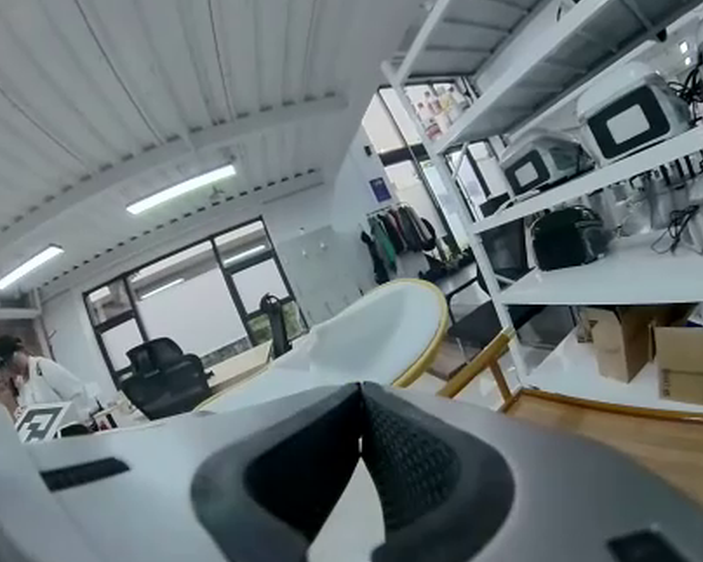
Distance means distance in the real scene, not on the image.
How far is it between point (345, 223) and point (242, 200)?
1777mm

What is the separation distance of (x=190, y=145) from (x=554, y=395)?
2.917 m

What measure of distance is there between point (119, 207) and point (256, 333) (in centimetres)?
275.9

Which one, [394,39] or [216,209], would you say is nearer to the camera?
[394,39]

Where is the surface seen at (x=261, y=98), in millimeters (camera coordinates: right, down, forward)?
(-891, -1755, 2153)

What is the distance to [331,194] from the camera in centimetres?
448.0

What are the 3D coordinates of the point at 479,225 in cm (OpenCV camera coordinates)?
(58.2, -24.8, 110.4)

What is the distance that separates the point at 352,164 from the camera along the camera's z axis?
15.167 feet

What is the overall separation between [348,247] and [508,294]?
3.451 meters

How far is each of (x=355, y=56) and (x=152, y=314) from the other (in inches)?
185.63

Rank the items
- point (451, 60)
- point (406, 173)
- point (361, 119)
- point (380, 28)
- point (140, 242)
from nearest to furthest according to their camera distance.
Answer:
point (451, 60) → point (380, 28) → point (361, 119) → point (140, 242) → point (406, 173)

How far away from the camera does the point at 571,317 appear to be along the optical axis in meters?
1.362

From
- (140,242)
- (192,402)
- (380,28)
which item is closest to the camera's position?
(192,402)

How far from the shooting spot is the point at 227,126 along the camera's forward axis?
2236 millimetres

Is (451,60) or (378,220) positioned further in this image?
(378,220)

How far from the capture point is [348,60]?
2.050m

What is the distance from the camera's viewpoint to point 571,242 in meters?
0.954

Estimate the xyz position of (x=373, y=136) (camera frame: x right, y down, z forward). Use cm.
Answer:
(44.4, -305.2, 507.7)

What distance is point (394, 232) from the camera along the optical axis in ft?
13.918

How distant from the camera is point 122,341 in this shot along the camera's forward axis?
3.584 metres

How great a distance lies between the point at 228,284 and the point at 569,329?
447.2cm

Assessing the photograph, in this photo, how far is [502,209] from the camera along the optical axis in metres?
0.961

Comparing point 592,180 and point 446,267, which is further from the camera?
point 446,267
